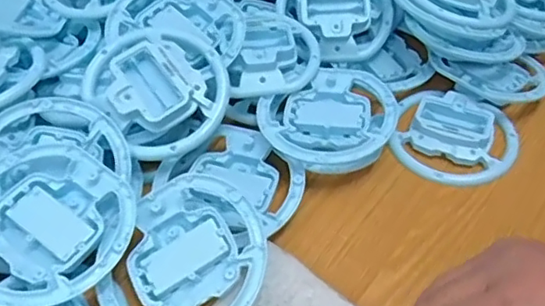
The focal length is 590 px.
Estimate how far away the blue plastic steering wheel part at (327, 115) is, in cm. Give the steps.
Endpoints: (256, 119), (398, 119)
Physical size ~ 11.1 cm
Apparent size = 398 - 256 = 142 px
Distance from the camera = focal length * physical size / apparent size = 590 * 11.1 / 142 = 46.1 cm
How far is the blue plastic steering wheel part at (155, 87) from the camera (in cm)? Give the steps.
Endpoints: (81, 95), (229, 95)
Physical size ~ 11.1 cm
Apparent size = 229 - 81 = 148 px
Distance from the camera = focal length * physical size / apparent size = 590 * 11.1 / 148 = 44.2 cm
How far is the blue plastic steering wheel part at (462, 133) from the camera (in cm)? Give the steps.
Endpoints: (389, 141), (519, 141)
Physical size ~ 10.5 cm
Apparent size = 519 - 389 = 130 px
Distance from the camera = focal length * physical size / apparent size = 590 * 10.5 / 130 = 47.7 cm
